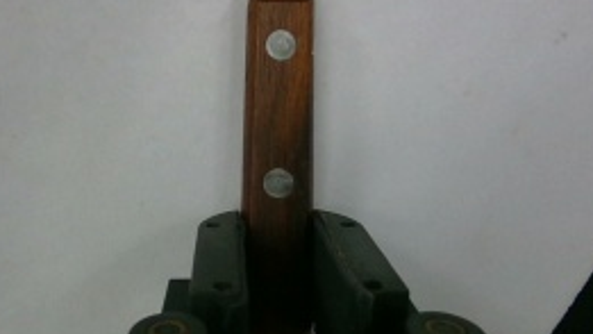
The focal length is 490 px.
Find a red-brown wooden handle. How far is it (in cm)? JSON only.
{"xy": [278, 130], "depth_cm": 8.8}
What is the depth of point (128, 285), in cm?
11.0
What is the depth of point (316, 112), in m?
0.106
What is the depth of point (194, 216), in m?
0.108
